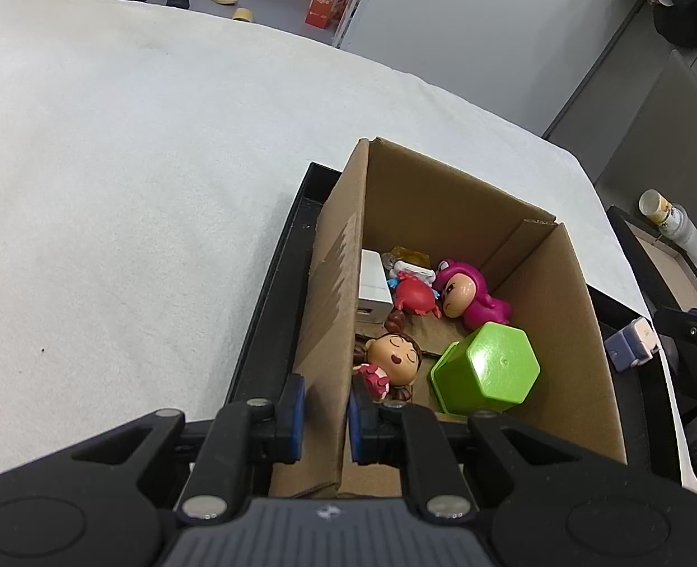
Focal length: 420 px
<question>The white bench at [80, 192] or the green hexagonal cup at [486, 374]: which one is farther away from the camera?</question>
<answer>white bench</answer>
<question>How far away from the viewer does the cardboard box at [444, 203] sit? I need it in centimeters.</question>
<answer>27.2</answer>
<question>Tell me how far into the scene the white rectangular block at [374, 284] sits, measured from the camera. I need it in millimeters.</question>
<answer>263</answer>
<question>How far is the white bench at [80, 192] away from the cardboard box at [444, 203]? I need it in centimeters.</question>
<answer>26.2</answer>
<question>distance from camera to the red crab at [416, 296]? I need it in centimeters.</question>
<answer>26.9</answer>
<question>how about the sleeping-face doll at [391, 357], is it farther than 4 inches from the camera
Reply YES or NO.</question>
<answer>YES.</answer>
